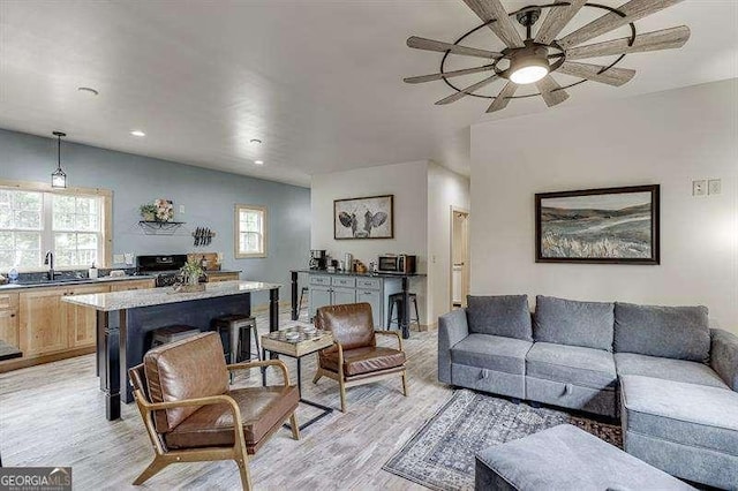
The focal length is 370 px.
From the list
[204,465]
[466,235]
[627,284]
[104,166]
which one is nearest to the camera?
[204,465]

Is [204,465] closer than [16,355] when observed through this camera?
No

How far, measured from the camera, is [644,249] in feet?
11.3

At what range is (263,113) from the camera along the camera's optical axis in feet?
12.7

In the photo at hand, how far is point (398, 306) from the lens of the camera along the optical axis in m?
5.80

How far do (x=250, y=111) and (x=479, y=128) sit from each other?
2544 mm

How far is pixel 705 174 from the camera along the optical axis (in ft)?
10.6

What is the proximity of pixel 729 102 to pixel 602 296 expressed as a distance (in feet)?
6.48

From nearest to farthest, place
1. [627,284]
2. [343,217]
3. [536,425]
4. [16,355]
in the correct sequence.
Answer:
[16,355], [536,425], [627,284], [343,217]

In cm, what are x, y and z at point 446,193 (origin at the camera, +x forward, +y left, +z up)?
(646, -137, 92)

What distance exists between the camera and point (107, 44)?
8.29ft

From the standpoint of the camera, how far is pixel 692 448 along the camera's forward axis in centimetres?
213

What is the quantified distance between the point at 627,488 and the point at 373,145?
4381mm

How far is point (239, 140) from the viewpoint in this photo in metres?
4.85

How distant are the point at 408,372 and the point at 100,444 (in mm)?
2755

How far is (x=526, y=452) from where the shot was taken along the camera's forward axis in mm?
1810

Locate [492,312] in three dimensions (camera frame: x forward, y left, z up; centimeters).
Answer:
(379, -128, -70)

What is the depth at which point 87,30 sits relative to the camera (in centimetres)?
238

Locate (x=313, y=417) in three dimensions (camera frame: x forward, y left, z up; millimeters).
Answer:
(2988, 456, -1405)

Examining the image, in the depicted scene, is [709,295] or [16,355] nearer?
[16,355]

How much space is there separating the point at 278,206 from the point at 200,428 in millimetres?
6386

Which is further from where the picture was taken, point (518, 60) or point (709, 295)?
point (709, 295)

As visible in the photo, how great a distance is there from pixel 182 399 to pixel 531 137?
157 inches
